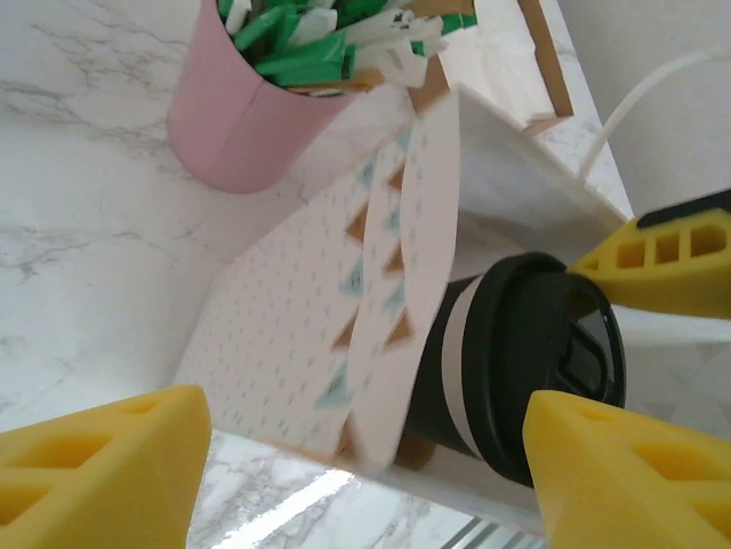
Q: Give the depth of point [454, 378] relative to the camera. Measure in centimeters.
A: 14.8 centimeters
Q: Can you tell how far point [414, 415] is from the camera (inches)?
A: 6.8 inches
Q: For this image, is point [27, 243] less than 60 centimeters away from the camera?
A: yep
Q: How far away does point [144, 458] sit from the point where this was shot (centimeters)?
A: 7.0 centimeters
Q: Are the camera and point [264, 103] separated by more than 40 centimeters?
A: nope
